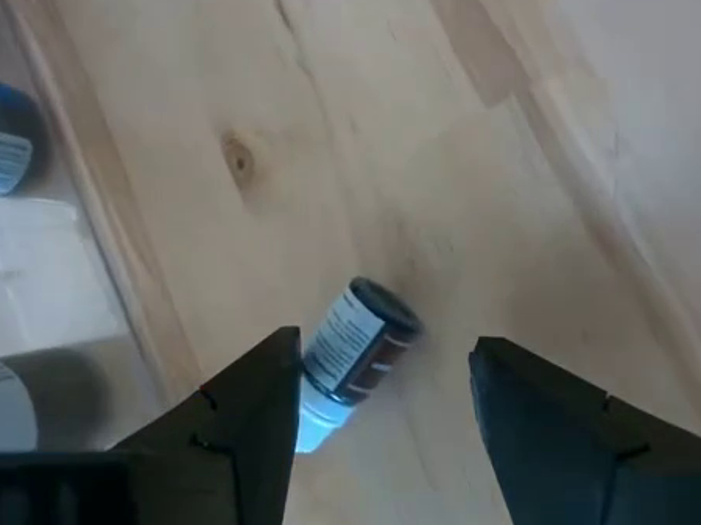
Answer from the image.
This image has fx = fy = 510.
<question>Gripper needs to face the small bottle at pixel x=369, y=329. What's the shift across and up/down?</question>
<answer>0.5 cm left, 0.7 cm up</answer>
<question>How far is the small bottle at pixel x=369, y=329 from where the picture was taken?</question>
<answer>10.3 cm</answer>
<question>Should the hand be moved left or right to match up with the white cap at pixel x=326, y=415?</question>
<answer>left</answer>
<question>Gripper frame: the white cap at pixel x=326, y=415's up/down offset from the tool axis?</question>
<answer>1.4 cm down</answer>
